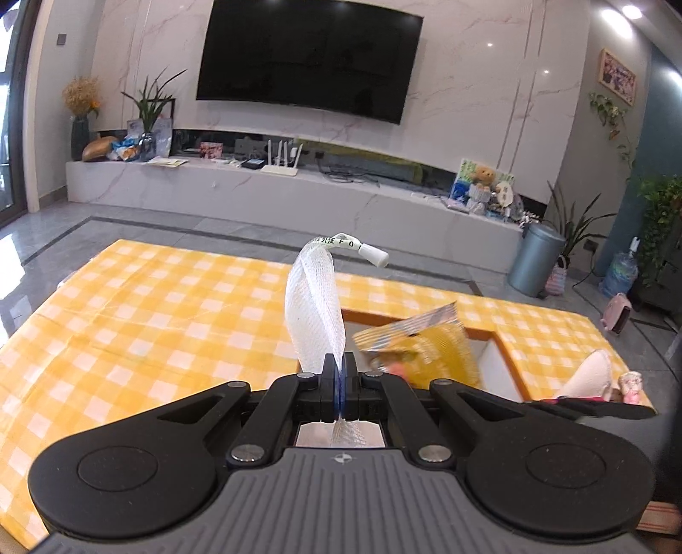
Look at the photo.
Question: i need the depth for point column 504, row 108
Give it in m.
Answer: 1.48 meters

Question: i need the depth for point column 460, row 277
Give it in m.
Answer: 1.59 meters

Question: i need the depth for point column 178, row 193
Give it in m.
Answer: 1.57 meters

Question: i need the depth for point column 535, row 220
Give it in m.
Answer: 1.69 meters

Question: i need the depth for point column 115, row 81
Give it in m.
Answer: 1.35 meters

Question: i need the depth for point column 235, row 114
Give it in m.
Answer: 1.56 meters

